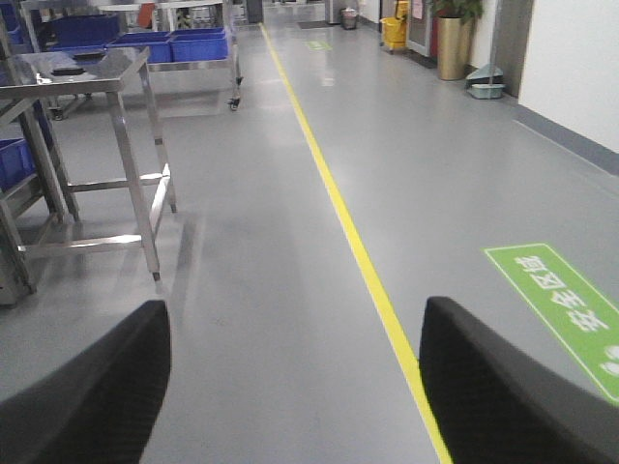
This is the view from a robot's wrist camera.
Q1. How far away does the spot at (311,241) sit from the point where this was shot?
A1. Approx. 2.06m

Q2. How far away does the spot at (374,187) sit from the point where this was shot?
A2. Approx. 2.51m

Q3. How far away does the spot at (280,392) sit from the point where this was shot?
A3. Approx. 1.30m

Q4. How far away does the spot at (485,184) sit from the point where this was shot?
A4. Approx. 2.48m

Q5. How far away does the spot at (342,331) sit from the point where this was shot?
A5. Approx. 1.57m

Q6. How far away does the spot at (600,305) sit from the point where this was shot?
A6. Approx. 1.64m

